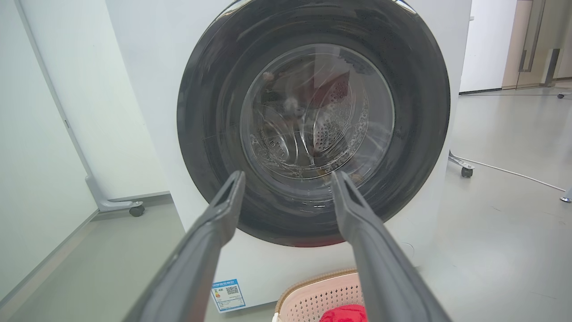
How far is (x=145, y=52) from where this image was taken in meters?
0.32

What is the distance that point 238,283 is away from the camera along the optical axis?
537 mm

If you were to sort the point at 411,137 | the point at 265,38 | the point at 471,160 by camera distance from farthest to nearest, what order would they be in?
1. the point at 471,160
2. the point at 411,137
3. the point at 265,38

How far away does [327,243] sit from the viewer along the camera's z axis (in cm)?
47.4

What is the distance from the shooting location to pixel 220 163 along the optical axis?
1.286 feet

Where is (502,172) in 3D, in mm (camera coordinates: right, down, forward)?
(1192, 8, 1160)

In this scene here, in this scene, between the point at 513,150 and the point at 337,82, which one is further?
the point at 513,150

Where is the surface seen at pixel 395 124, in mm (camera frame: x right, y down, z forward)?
(212, -92, 426)

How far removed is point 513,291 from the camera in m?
0.57

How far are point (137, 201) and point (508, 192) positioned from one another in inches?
76.77

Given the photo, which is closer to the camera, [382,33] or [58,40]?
[382,33]

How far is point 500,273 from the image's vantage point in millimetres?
626

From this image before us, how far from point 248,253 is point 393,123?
418mm

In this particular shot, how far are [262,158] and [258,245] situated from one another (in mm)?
200

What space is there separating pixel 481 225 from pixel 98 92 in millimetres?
1689

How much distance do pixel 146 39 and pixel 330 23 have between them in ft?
0.91

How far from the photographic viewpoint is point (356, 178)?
18.81 inches

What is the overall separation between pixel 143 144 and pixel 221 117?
36.59 inches

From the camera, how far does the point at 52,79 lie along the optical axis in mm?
860

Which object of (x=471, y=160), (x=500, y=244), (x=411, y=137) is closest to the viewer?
(x=411, y=137)

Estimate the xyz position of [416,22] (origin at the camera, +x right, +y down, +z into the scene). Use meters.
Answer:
(0.198, -0.229, 0.325)

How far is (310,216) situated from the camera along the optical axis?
457 millimetres

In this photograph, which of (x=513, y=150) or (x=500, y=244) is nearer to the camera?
(x=500, y=244)
